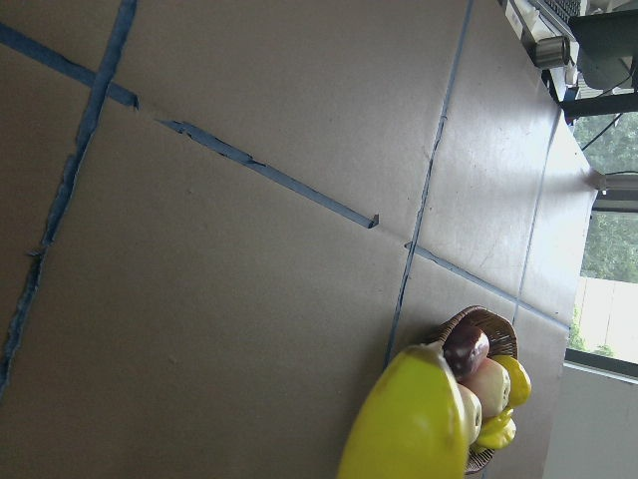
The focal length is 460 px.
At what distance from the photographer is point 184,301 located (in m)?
0.35

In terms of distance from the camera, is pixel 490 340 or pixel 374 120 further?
pixel 490 340

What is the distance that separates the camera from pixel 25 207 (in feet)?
0.87

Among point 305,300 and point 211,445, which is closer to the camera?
point 211,445

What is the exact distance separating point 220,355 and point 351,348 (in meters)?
0.17

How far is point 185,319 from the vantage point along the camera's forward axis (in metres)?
0.35

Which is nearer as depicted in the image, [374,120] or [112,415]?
[112,415]

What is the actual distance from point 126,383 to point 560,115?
3.150 ft

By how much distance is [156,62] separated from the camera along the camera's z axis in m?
0.31

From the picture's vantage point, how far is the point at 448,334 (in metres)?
0.57

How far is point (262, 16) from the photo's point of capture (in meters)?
0.37

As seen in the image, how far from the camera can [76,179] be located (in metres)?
0.28

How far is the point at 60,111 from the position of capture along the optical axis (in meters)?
0.27

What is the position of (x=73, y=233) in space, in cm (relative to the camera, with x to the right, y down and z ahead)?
(-15.1, -0.6, 28.4)

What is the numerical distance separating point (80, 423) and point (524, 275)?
0.80 metres

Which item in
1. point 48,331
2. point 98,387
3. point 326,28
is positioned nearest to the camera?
point 48,331

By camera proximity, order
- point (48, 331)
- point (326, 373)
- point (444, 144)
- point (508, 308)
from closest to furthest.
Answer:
point (48, 331)
point (326, 373)
point (444, 144)
point (508, 308)

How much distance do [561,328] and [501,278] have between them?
0.42m

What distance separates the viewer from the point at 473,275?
71.3 centimetres

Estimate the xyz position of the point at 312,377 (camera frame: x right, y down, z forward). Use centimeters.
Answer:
(-0.7, 13.5, 46.1)

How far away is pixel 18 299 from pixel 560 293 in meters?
1.09

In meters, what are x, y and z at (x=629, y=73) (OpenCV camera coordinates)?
(0.674, -0.367, 1.002)

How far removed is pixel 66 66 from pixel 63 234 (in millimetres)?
99
